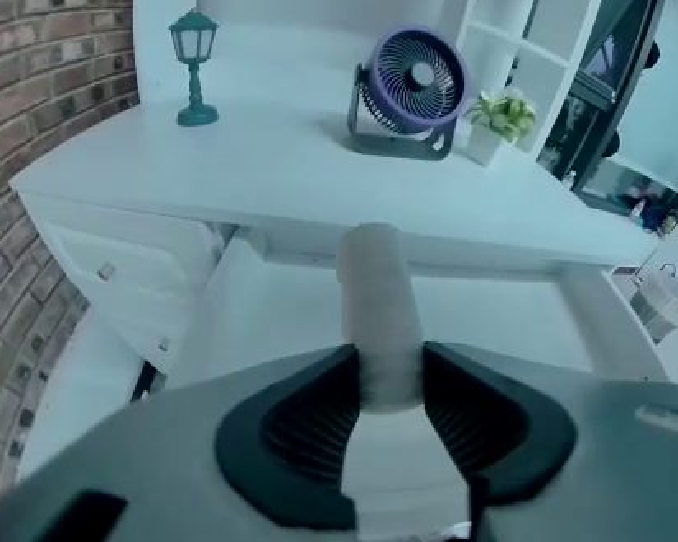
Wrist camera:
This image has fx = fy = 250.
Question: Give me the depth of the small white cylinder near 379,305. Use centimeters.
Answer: 10.5

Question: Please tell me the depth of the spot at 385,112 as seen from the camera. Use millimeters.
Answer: 285

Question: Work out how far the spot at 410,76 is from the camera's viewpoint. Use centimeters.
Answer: 25.9

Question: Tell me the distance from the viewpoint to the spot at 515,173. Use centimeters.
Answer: 37.6

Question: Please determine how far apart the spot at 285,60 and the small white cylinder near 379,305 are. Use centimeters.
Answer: 82.0

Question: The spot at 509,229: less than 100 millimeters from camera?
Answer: No

